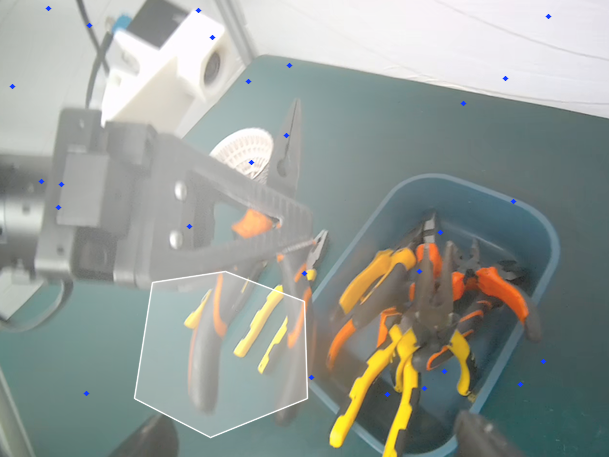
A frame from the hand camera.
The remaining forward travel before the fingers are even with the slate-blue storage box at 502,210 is two hundred thirty-seven millimetres.
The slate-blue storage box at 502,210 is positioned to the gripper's right.
